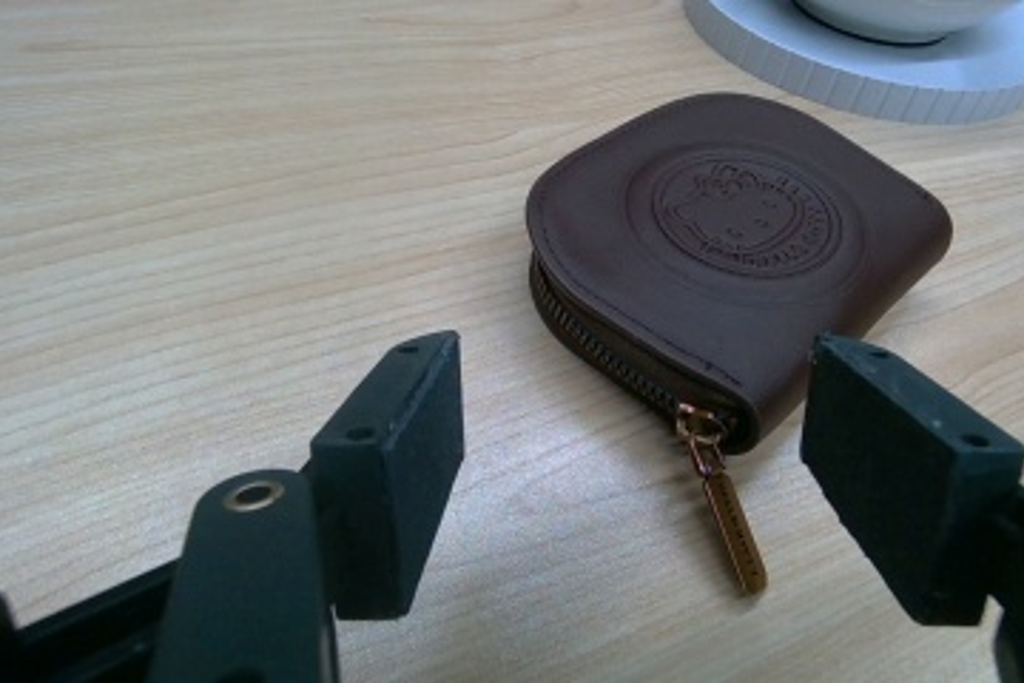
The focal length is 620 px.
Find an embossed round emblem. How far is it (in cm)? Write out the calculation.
Location: (743, 212)
Edge pixels: (656, 205), (837, 225)
Size in pixels = √((837 - 656)² + (225 - 205)²) = 182 px
Physical size ≈ 4.7 cm
Depth = focal length · physical size / size in pixels = 620 · 4.7 / 182 = 16.0 cm
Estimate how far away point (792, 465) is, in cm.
14.6
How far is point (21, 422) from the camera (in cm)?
13.2
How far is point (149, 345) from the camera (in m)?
0.147
